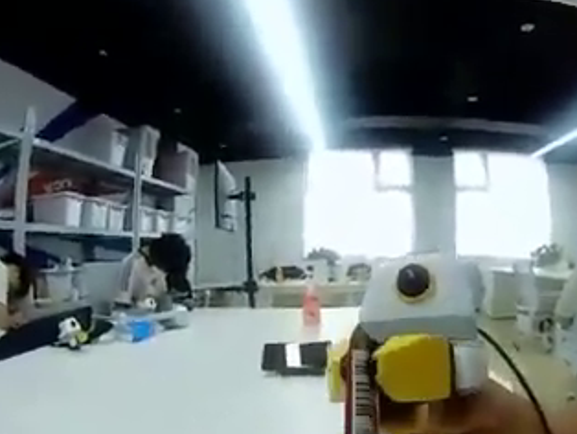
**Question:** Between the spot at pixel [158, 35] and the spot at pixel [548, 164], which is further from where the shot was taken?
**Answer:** spot at pixel [548, 164]

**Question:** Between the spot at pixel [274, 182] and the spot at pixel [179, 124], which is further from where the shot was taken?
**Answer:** spot at pixel [274, 182]

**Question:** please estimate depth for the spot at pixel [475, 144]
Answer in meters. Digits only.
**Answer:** 4.86

